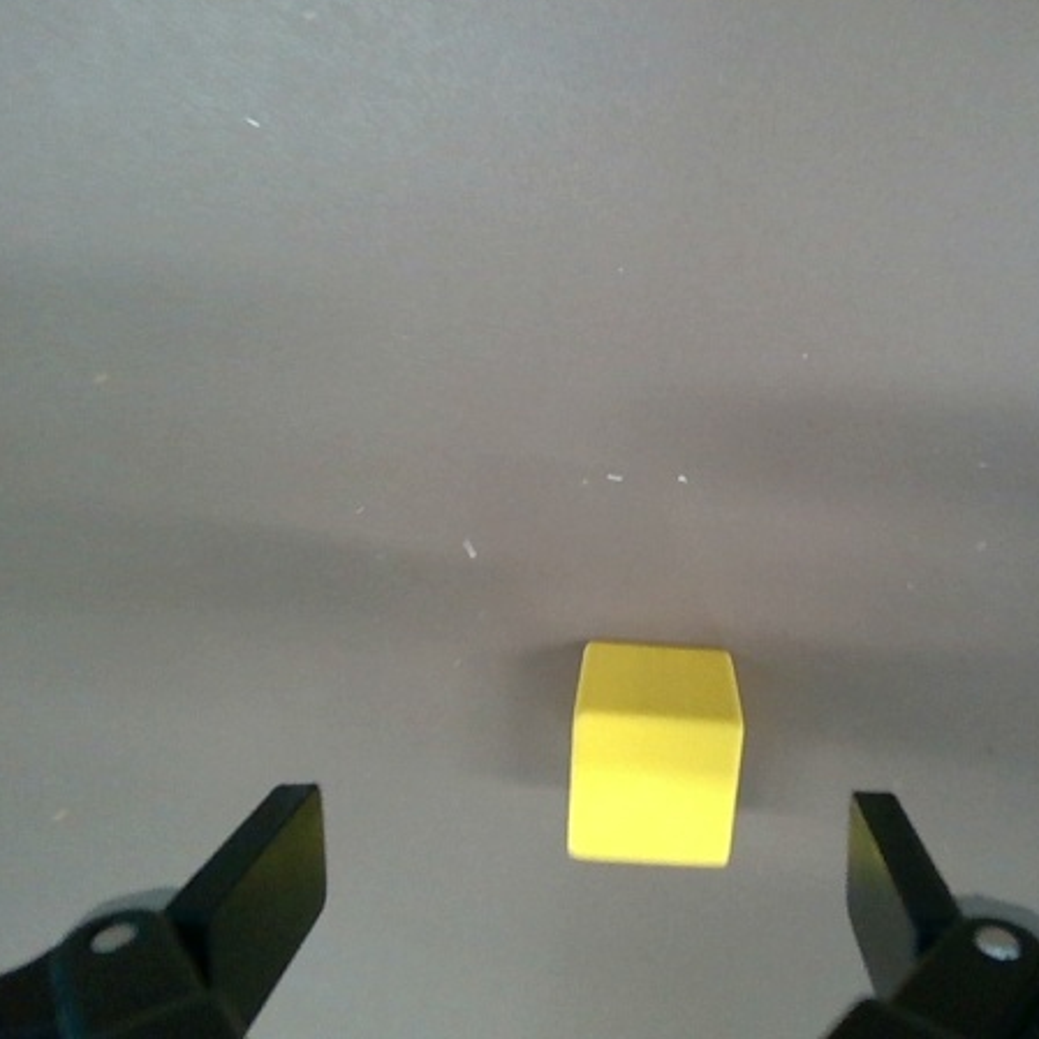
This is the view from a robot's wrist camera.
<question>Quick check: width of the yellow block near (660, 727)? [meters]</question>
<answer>0.049 m</answer>
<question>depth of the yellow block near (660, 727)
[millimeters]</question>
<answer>257 mm</answer>
